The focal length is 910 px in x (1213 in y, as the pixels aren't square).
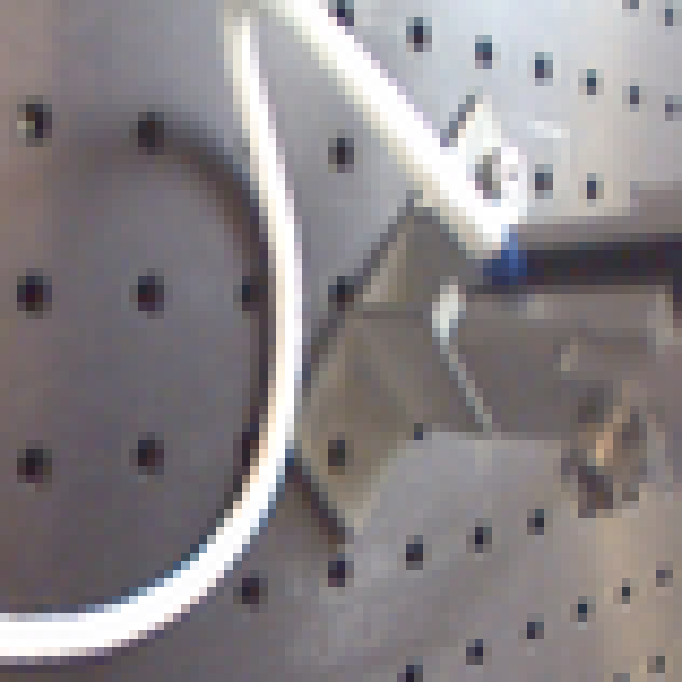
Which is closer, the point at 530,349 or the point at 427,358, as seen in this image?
the point at 530,349

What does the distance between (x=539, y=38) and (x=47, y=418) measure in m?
0.161

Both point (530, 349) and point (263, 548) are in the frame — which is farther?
point (263, 548)

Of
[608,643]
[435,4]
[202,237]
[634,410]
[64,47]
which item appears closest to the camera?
[634,410]

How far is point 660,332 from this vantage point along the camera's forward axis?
0.105 m

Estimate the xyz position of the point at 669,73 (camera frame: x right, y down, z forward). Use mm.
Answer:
(114, -69, 297)

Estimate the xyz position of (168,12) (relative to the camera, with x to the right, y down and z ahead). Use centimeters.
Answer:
(-3.5, -5.0, 17.8)

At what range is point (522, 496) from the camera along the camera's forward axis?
25.2 centimetres

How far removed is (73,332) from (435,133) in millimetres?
102

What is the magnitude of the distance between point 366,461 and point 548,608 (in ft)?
0.281

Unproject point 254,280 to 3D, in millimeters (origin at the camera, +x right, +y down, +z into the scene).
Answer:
(-19, -10, 199)

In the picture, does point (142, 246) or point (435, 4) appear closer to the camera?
point (142, 246)

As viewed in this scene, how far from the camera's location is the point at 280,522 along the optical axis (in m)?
0.200

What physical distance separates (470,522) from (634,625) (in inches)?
3.69

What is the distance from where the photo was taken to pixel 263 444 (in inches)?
7.50

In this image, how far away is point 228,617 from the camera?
0.631 ft

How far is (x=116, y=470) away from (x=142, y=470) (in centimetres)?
1.1

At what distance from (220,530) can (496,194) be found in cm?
9.9

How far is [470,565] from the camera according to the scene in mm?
239

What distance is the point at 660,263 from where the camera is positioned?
116mm

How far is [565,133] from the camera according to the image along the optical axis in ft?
0.853

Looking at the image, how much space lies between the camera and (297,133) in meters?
0.199

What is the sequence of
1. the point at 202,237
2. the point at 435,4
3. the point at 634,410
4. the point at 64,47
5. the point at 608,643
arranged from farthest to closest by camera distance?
the point at 608,643 > the point at 435,4 > the point at 202,237 > the point at 64,47 > the point at 634,410
